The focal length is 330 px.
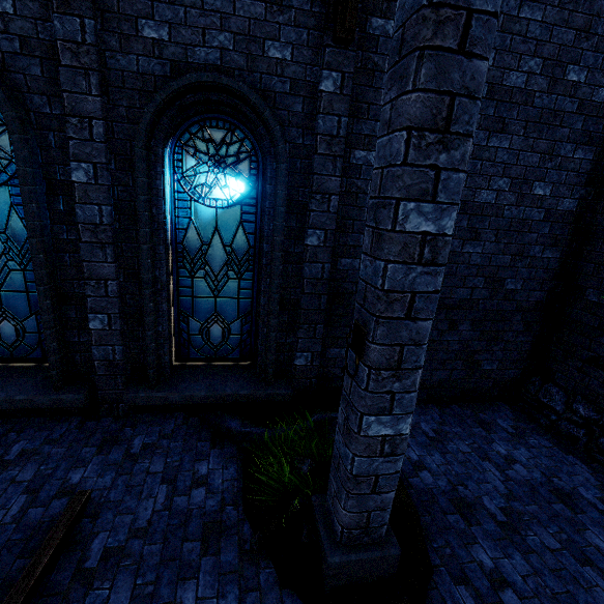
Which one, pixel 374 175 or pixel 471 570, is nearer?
pixel 374 175

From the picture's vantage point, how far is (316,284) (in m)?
5.05

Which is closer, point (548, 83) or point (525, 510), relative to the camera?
point (525, 510)

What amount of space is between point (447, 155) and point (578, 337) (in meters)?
5.43

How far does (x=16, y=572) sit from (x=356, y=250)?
5.21 m

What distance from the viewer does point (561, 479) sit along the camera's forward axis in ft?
15.5

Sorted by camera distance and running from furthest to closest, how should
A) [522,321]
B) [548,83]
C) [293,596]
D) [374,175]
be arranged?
1. [522,321]
2. [548,83]
3. [293,596]
4. [374,175]

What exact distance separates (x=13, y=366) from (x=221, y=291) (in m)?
3.30

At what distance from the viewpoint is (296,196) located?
15.3 ft

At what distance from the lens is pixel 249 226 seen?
5.05 m

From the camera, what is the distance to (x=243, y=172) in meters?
4.81

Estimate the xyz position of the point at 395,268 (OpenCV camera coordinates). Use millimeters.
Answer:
(619, -219, 2231)

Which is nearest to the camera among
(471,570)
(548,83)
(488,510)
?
(471,570)

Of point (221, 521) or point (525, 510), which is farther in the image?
point (525, 510)

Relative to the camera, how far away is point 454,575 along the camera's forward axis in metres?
3.28

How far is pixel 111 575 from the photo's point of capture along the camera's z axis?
2.95 meters

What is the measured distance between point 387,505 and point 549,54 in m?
6.17

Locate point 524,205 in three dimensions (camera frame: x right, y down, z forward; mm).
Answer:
(3539, -1529, 5409)

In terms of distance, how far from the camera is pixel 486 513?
13.2 ft

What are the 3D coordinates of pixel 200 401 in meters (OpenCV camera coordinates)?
(-1.53, 1.49, 4.90)

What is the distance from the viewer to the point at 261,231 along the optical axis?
5.03 metres

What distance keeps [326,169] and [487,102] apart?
98.2 inches

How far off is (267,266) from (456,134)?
10.4ft
